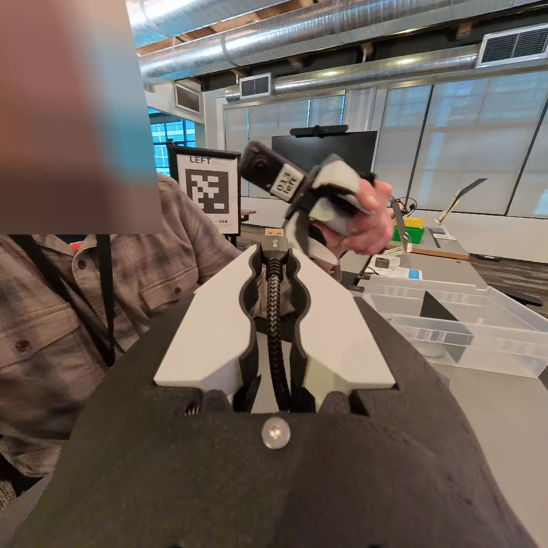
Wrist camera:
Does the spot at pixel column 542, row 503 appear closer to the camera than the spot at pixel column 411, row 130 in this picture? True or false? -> True.
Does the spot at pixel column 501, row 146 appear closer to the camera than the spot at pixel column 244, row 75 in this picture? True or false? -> True.
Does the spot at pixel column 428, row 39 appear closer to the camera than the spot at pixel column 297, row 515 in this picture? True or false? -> False.
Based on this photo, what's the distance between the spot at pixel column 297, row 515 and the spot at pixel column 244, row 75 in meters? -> Approximately 6.0 meters.
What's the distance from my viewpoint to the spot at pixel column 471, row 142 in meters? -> Approximately 3.9 meters.
